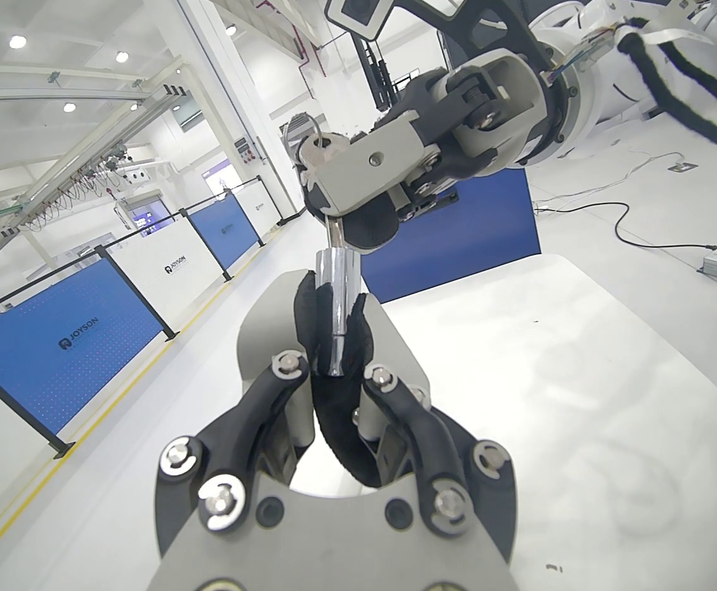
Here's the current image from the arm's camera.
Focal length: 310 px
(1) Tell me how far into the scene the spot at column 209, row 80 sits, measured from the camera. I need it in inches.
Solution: About 180.5 inches.
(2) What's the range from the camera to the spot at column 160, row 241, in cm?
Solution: About 351.2 centimeters.
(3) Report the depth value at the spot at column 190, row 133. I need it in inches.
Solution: About 224.8 inches.
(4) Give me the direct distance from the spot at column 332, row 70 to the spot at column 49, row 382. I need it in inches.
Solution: About 283.1 inches.
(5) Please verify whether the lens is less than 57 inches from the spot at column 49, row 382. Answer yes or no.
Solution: No.
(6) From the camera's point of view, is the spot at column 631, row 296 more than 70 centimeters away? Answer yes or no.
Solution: Yes.
